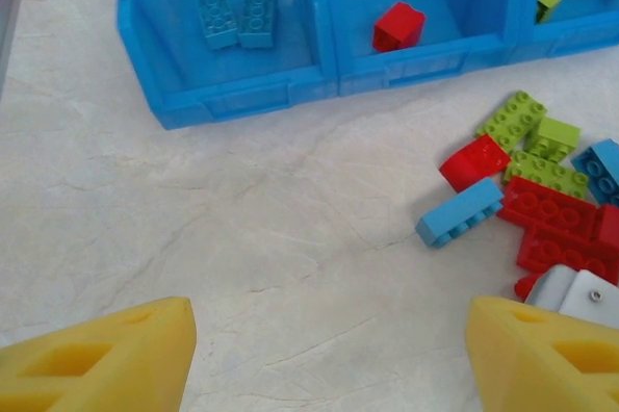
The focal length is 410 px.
Q1. Relative to the blue brick at pixel (459, 214), is a rightward gripper move in the camera view a move away from or toward it?
Options: toward | away from
A1. toward

Q2. Want the blue brick at pixel (459, 214) farther from the image centre? Push it from which side, right or left?
Options: right | left
A2. left

